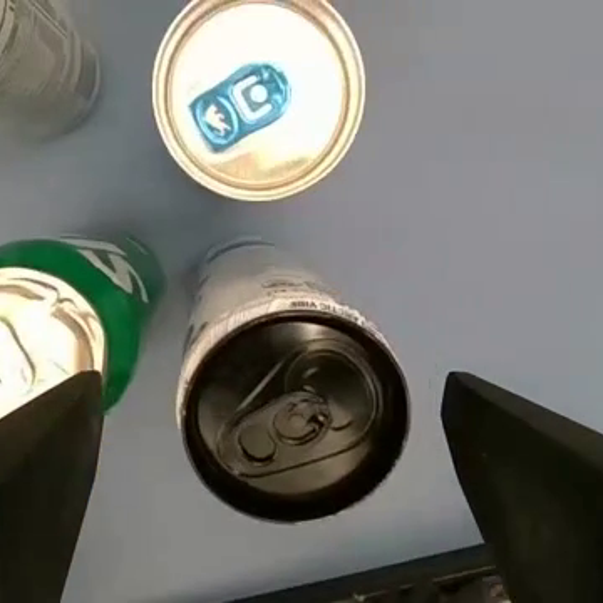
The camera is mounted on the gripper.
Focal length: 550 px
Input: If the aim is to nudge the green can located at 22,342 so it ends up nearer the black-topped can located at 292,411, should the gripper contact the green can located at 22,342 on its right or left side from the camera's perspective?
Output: left
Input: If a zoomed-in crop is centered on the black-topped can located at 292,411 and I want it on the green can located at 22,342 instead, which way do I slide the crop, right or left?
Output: left
